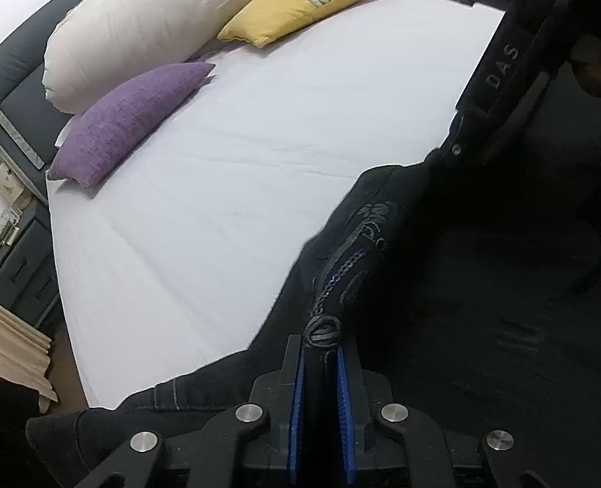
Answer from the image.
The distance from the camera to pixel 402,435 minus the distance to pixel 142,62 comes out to -850 mm.
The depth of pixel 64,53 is 836 mm.
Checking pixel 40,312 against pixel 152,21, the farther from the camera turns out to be pixel 40,312.
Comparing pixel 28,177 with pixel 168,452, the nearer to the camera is pixel 168,452.
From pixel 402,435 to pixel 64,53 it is 1322 mm.
